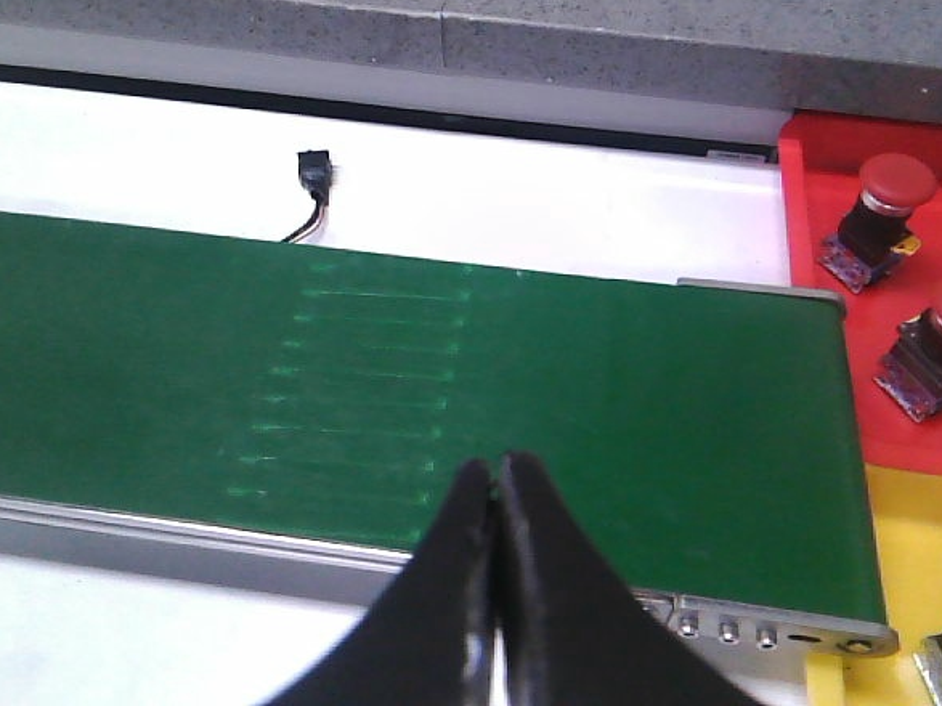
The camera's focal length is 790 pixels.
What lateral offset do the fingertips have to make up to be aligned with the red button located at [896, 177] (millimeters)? 202 right
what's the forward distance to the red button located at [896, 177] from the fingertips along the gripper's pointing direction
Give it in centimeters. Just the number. 31.1
